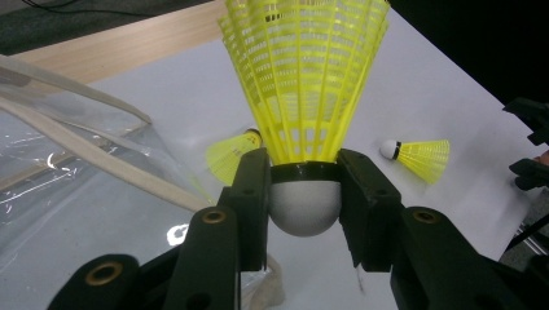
| the surface at (43,172) distance from viewpoint (centimeters) | 28.7 |
| true distance the surface at (506,204) to the surface at (43,172) (centimeters) | 60.7 |
| camera-to-surface at (343,244) distance (centimeters) | 33.1 |
| 3D distance between the surface at (343,244) and the surface at (455,72) (centimeters) | 42.8 |
